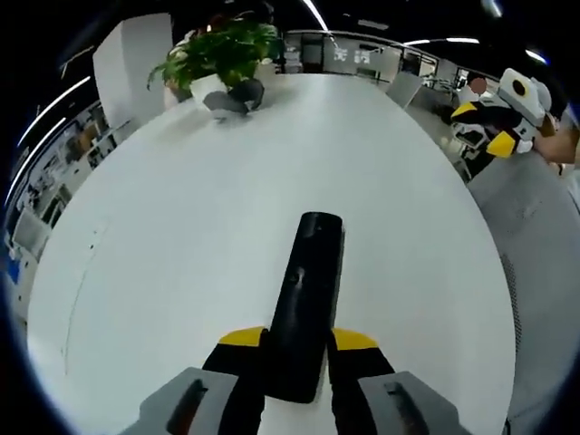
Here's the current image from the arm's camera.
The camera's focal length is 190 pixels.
Estimate the camera's range to the spot at (404,336). [inches] Write numbers in words.
Answer:
Five inches
Judging from the image, how far is the spot at (214,262) from the spot at (404,336)? [inches] Write numbers in words.
Answer:
Seven inches
Tell me the distance from the viewpoint to the spot at (188,325). [inches] Write numbers in words.
Answer:
Five inches
